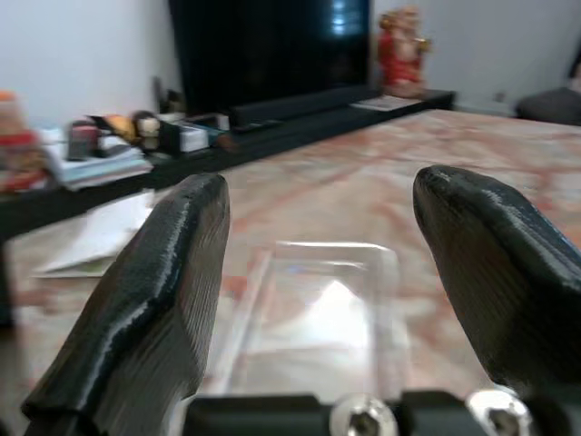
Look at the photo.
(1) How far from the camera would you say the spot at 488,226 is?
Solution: Roughly 2.6 inches
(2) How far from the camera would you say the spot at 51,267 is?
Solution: Roughly 14.7 inches
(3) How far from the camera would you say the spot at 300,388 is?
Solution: Roughly 8.8 inches
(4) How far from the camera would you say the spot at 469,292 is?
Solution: Roughly 2.9 inches
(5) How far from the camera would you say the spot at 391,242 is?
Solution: Roughly 14.4 inches
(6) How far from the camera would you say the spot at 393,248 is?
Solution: Roughly 13.9 inches
